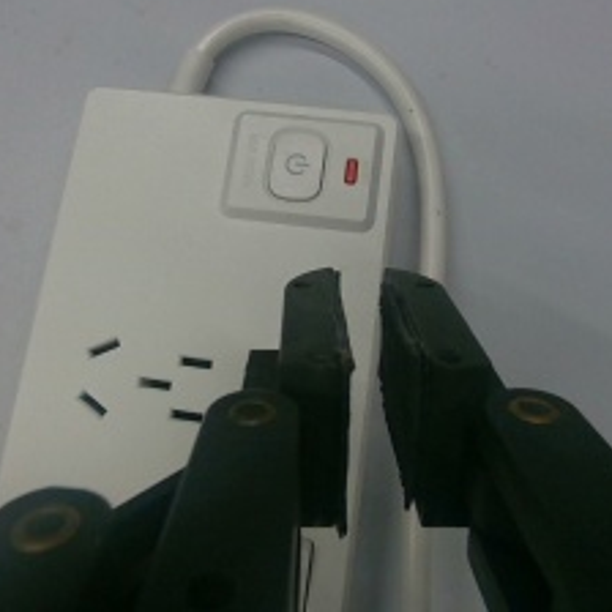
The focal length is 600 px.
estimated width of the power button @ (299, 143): 1.4 centimeters
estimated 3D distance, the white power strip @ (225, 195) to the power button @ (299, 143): 2.3 centimeters
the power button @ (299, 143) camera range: 15.0 centimeters
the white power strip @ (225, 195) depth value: 15.0 centimeters
